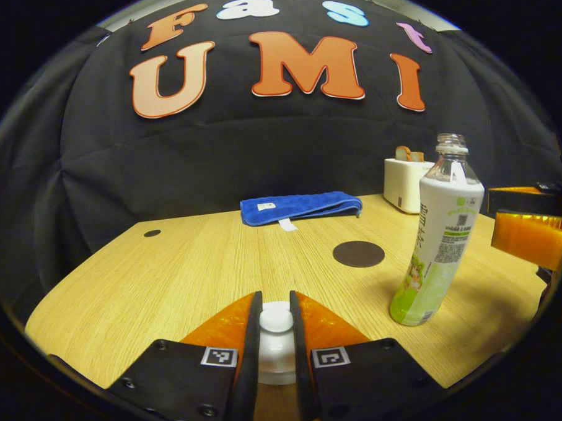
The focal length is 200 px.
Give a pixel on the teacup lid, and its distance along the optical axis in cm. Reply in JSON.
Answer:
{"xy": [277, 321], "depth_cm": 10.6}

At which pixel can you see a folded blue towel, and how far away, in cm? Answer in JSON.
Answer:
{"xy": [301, 207], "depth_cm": 57.2}

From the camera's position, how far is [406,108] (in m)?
0.490

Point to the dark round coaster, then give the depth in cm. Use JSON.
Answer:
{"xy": [358, 254], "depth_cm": 33.5}

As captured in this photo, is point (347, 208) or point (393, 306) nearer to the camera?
point (393, 306)

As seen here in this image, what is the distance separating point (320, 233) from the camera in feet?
1.481

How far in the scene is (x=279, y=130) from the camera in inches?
21.36

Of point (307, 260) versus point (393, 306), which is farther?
point (307, 260)

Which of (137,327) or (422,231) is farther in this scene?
(137,327)

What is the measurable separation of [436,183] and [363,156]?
21.13 inches

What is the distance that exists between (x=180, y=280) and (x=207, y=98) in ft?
1.816

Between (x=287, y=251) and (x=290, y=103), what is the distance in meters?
0.468

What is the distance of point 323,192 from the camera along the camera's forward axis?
2.115ft

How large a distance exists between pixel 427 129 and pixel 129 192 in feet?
3.520

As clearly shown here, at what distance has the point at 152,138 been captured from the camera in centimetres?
48.5

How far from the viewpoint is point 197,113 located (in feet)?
1.607

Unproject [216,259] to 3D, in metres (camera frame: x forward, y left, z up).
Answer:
(0.367, 0.127, -0.109)

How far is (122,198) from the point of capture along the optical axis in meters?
0.522

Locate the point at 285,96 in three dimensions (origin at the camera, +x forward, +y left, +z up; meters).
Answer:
(0.497, -0.017, 0.381)

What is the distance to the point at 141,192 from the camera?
539mm
